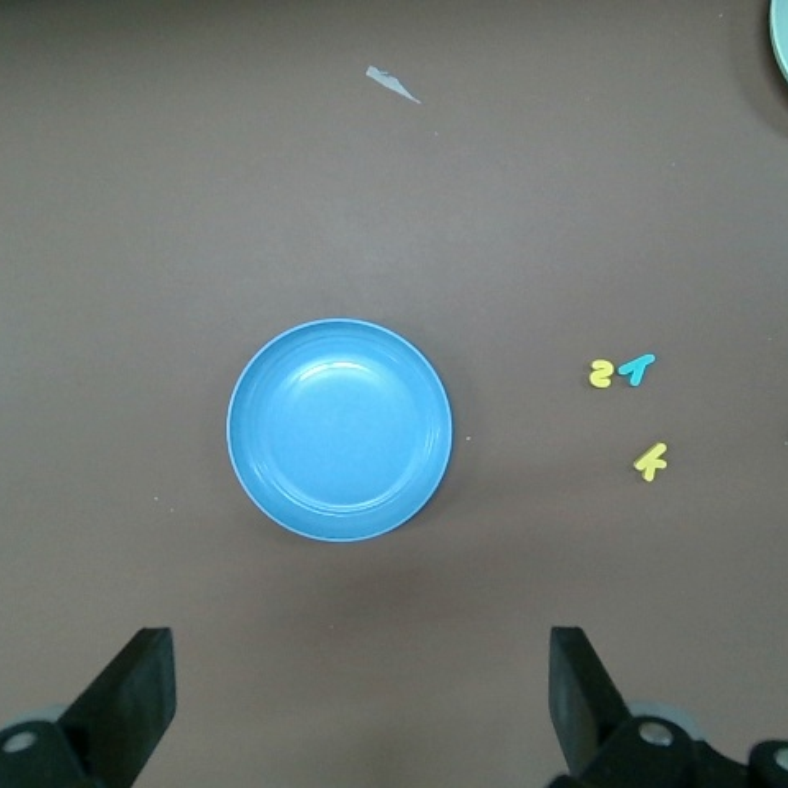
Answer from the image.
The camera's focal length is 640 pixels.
how far is the blue plate located at x=339, y=414 off the gripper centerline, left or right?
[1] right: 49 millimeters
[2] left: 49 millimeters

2

Gripper vs the blue plate located at x=339, y=414 in the camera picture: move up or move down to point straight at it?
[1] up
[2] down

1

How far should I advance the hand so its fingertips are level with the blue plate located at x=339, y=414?
[1] 96 millimeters
[2] 413 millimeters
[3] 199 millimeters

2

